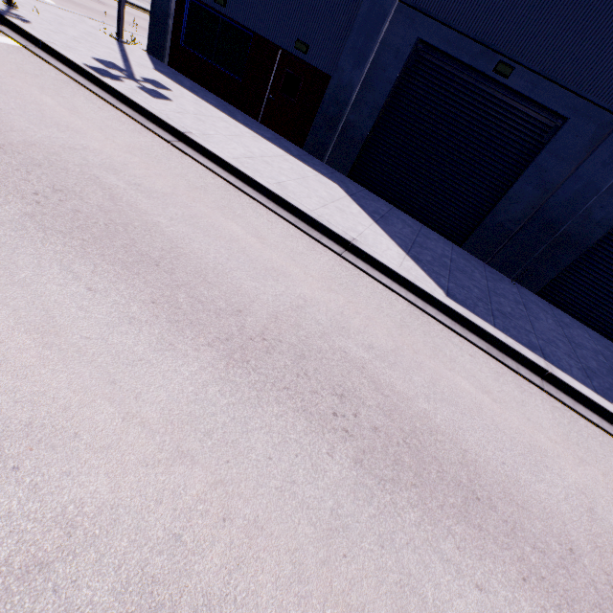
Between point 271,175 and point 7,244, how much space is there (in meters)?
5.93

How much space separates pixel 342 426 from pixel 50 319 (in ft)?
10.7

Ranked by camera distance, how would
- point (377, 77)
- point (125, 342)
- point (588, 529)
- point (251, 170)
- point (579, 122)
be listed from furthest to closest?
point (377, 77)
point (579, 122)
point (251, 170)
point (588, 529)
point (125, 342)

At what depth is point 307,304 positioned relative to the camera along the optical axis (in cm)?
504

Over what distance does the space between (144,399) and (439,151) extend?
11526 mm

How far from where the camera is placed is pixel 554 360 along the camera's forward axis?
7.00m

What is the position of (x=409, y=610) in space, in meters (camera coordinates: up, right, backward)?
(-2.49, 0.84, -2.51)

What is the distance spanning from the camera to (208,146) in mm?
7641

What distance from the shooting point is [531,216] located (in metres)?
9.77

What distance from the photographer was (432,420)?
4.27 meters

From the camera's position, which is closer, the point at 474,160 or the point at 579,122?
the point at 579,122

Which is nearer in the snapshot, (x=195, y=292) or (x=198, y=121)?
(x=195, y=292)

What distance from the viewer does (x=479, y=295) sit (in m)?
8.11

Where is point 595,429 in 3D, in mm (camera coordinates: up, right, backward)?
(-2419, 5675, -6023)

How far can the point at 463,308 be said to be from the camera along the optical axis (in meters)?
6.90

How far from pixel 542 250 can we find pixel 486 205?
2.35 meters

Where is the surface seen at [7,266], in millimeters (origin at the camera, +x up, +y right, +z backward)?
(421, -3168, -3244)

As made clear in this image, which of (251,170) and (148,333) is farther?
(251,170)

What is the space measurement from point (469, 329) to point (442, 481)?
13.3 feet

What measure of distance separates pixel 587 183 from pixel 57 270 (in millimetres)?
12617

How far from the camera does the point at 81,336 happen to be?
3.03 metres

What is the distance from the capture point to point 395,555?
9.11 ft

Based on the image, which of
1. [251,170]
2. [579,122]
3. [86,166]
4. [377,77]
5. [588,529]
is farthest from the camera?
[377,77]
